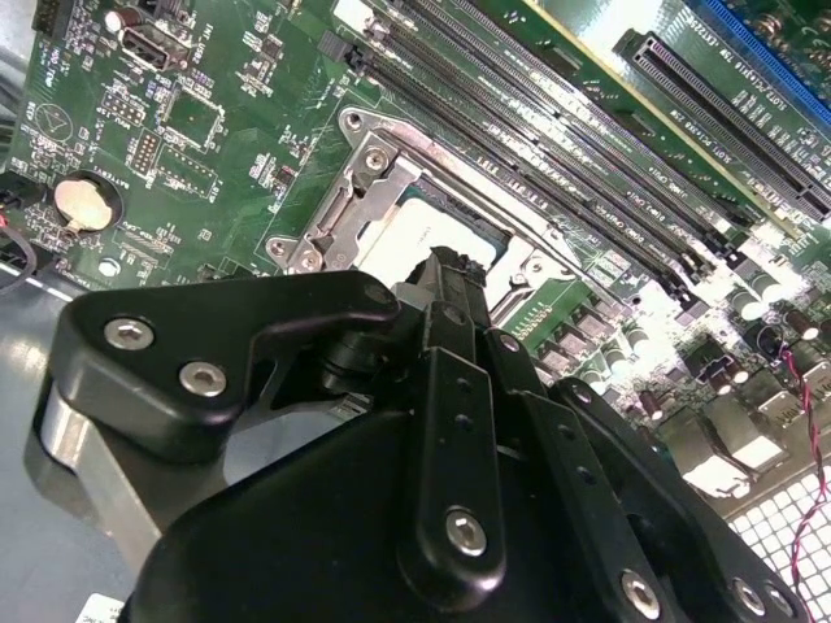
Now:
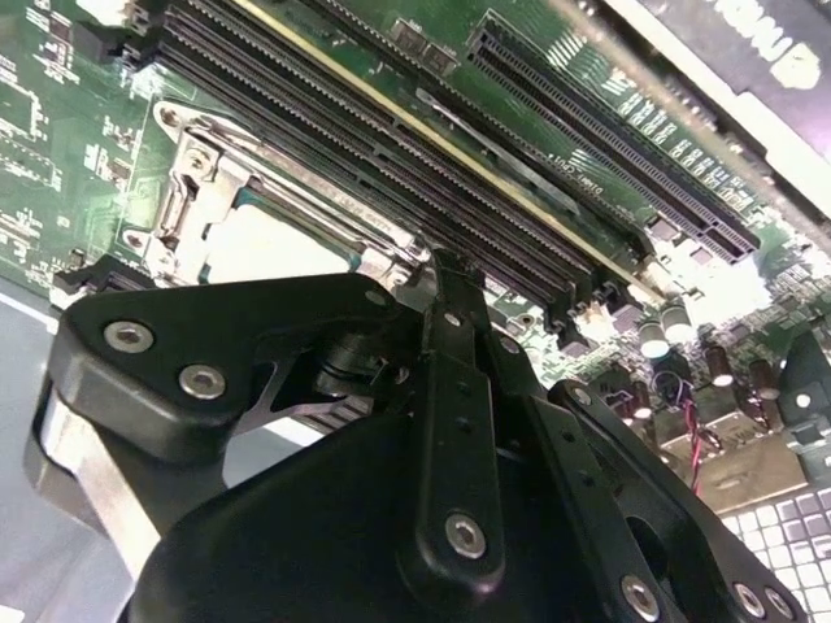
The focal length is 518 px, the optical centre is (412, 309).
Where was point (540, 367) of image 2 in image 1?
[643, 349]
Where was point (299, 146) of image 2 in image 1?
[467, 143]
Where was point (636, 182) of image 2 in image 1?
[751, 155]
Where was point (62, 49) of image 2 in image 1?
[266, 66]
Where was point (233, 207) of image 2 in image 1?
[397, 203]
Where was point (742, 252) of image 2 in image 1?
[828, 210]
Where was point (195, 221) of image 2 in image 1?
[355, 219]
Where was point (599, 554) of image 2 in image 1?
on the gripper
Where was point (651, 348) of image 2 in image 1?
[749, 311]
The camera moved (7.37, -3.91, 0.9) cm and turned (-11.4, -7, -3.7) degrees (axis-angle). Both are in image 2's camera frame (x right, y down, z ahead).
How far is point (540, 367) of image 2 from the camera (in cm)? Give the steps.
In image 1: (643, 349)
Lens distortion: small
Corrected for the turn = (643, 349) rotated by (11.4, 7, 3.7) degrees = (724, 263)
Parallax in x = 724 − 540 = 184 px
Pixels from centre = 724 − 412 = 312 px
Depth = (focal length × move right − pixels from centre × move ahead) ÷ parallax = (518 × 7.37 − 312 × 0.9) ÷ 184 = (3817.66 − 280.8) ÷ 184 = 3536.86 ÷ 184 = 19.2 cm
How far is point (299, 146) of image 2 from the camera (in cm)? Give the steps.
In image 1: (467, 143)
Lens distortion: small
Corrected for the turn = (467, 143) rotated by (11.4, 7, 3.7) degrees = (556, 21)
Parallax in x = 556 − 299 = 257 px
Pixels from centre = 556 − 412 = 144 px
Depth = (focal length × move right − pixels from centre × move ahead) ÷ parallax = (518 × 7.37 − 144 × 0.9) ÷ 257 = (3817.66 − 129.6) ÷ 257 = 3688.06 ÷ 257 = 14.4 cm
